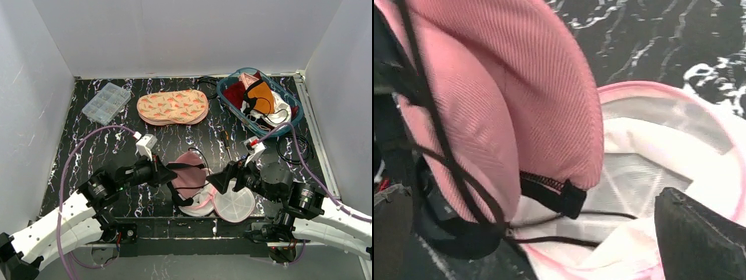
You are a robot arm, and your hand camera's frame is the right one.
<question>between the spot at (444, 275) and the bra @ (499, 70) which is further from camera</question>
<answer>The spot at (444, 275) is farther.</answer>
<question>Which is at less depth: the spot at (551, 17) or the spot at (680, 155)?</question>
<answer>The spot at (551, 17) sits closer.</answer>
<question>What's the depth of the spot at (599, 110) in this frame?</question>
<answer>Looks like 202 millimetres.</answer>
